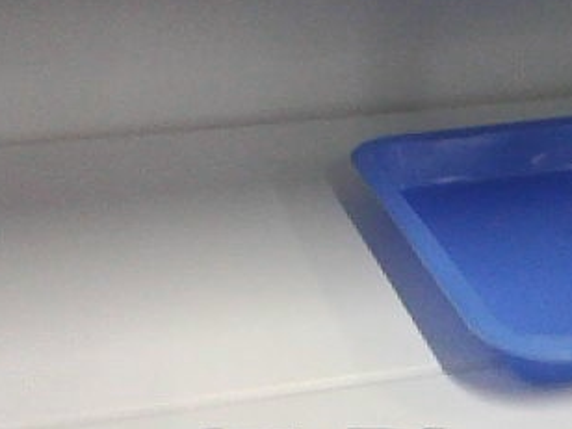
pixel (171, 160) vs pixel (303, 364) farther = pixel (171, 160)
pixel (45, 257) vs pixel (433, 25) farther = pixel (433, 25)
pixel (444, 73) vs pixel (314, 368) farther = pixel (444, 73)
